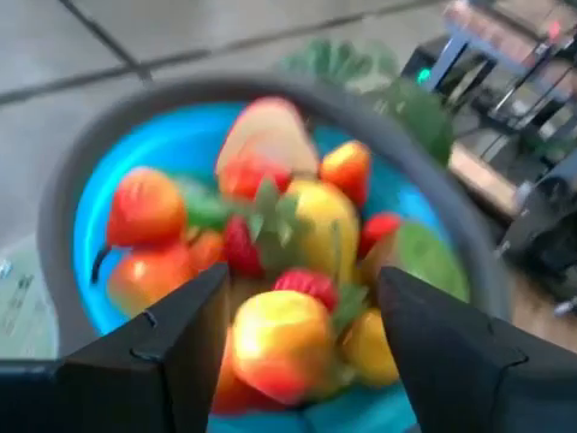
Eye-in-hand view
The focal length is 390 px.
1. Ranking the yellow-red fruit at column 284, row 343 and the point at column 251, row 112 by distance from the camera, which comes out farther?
The point at column 251, row 112, by depth.
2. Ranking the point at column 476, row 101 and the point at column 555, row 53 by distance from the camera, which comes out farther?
The point at column 476, row 101, by depth.
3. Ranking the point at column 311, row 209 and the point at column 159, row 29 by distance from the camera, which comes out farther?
The point at column 159, row 29, by depth.
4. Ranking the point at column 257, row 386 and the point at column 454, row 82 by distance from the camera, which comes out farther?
The point at column 454, row 82, by depth.
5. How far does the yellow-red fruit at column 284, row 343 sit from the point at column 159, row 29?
Just about 261.1 cm.
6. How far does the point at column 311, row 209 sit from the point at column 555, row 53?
That's roughly 149.1 cm.
